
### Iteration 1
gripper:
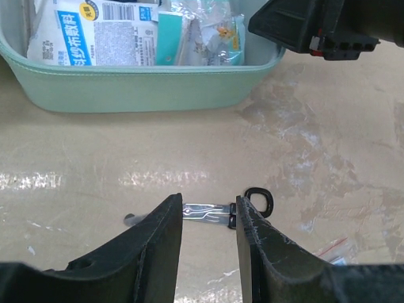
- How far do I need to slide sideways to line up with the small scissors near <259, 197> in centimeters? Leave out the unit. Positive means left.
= -4.4

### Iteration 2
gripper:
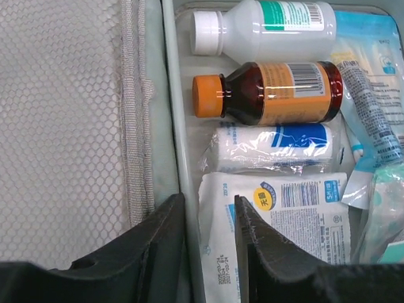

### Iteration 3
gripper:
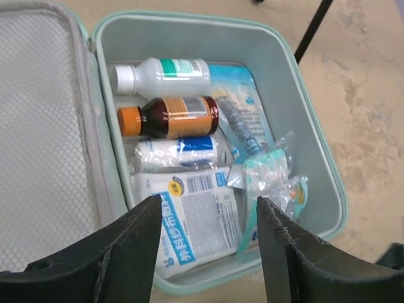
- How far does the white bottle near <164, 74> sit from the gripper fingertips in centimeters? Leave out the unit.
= 20.6

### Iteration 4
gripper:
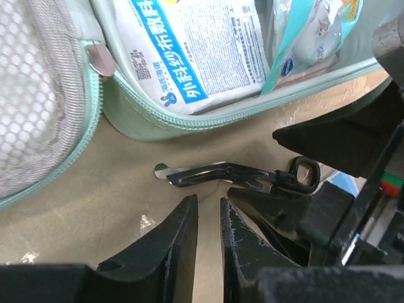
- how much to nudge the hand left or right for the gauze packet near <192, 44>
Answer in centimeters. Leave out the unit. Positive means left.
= +1.2
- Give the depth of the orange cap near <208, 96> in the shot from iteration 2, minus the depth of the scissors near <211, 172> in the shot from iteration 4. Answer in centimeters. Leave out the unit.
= -3.2
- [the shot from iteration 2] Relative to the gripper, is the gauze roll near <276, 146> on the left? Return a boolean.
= false
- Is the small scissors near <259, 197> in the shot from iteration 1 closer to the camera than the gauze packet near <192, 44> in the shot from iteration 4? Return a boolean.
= false
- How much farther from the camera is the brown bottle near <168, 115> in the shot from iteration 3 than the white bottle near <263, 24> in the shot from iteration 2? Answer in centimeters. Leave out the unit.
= 9.8
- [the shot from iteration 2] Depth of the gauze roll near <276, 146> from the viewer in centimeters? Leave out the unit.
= 20.9
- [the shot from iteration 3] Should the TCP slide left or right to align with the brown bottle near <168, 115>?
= left
